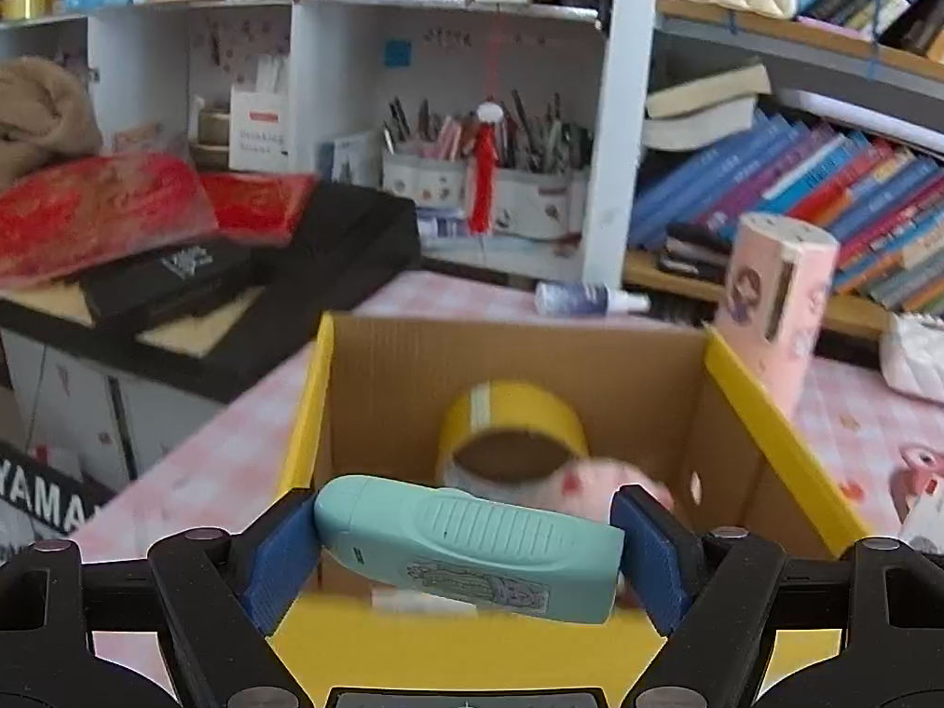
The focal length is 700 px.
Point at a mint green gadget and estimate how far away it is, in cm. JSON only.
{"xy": [467, 546], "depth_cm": 12.3}
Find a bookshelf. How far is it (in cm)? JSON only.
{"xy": [933, 73], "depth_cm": 53.9}
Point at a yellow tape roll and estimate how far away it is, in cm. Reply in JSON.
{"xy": [514, 426], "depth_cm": 37.2}
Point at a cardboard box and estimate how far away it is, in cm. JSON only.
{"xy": [756, 444], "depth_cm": 34.1}
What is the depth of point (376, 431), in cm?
41.8
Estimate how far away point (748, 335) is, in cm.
49.5
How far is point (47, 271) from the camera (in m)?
0.624
